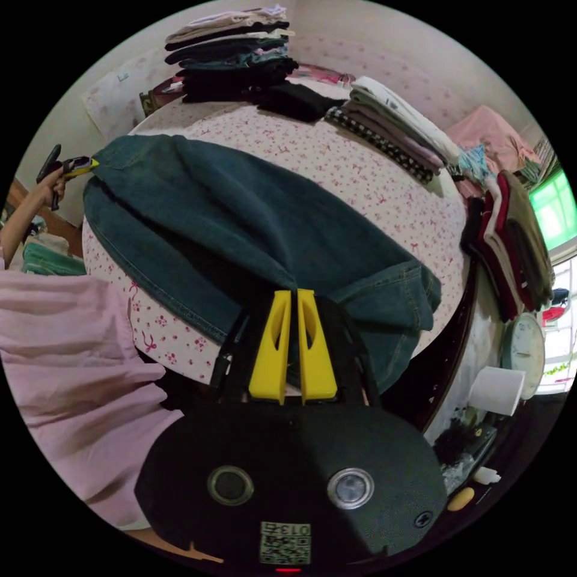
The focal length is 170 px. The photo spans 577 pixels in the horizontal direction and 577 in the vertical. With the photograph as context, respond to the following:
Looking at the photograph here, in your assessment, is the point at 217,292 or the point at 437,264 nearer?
the point at 217,292

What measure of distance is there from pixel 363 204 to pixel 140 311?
18.48 inches

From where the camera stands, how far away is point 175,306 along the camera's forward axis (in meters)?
0.225

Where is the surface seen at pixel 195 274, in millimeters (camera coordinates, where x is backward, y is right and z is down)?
(-232, -143, -26)

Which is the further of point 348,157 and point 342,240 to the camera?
point 348,157

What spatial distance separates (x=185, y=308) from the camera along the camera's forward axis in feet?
0.743

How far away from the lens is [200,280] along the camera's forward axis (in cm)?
23.2

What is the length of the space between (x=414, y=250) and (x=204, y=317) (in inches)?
16.73

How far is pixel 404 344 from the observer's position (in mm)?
249

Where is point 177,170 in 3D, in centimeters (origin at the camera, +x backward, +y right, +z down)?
(-23.5, -22.1, -23.7)

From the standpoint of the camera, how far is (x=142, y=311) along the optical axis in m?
0.219

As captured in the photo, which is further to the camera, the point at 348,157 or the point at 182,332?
the point at 348,157

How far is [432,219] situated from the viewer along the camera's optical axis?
33.5 centimetres

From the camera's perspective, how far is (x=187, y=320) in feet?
0.741

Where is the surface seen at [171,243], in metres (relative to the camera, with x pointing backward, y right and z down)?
(-0.231, -0.195, -0.081)

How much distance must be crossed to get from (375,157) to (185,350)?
0.630m

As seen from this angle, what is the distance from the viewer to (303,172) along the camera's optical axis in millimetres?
300

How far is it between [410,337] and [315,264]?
0.715 feet

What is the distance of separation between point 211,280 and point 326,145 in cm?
42.8

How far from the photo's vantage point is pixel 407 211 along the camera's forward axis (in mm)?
323

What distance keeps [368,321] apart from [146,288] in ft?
1.192
